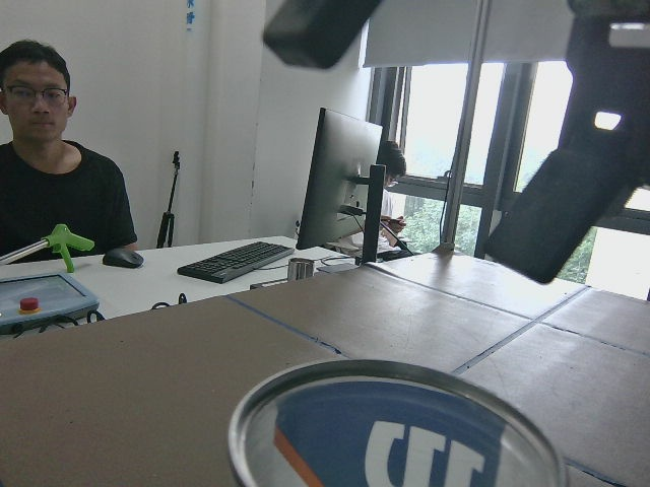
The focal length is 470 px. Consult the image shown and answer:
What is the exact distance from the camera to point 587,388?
2.030 ft

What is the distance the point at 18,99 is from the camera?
1250mm

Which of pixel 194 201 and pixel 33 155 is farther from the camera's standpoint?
pixel 194 201

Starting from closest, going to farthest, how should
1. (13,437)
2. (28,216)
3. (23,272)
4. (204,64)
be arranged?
(13,437) → (23,272) → (28,216) → (204,64)

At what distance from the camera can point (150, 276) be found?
1.214 m

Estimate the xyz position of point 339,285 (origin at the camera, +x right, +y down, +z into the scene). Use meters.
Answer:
(0.029, 0.080, 0.958)

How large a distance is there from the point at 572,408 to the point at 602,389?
0.091 m

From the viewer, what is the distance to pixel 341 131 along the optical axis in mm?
1131

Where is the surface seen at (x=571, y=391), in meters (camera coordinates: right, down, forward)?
(0.316, 0.187, 0.607)

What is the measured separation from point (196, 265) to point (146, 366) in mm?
757

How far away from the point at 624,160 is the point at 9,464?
475 millimetres

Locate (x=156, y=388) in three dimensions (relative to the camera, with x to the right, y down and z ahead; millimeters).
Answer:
(-182, 153, 510)

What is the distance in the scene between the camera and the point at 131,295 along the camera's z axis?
1.055 meters

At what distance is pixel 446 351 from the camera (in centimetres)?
68.8

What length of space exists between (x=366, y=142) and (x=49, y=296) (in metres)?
0.871

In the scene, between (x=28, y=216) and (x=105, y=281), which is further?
(x=28, y=216)

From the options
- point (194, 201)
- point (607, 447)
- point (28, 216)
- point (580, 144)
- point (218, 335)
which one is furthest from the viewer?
point (194, 201)

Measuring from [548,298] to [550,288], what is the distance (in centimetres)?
10.5

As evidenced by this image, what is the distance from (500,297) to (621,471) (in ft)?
1.824

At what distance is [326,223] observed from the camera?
1169mm

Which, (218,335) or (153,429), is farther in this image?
(218,335)

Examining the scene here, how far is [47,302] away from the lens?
899 millimetres

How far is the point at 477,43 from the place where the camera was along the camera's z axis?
4.223 feet
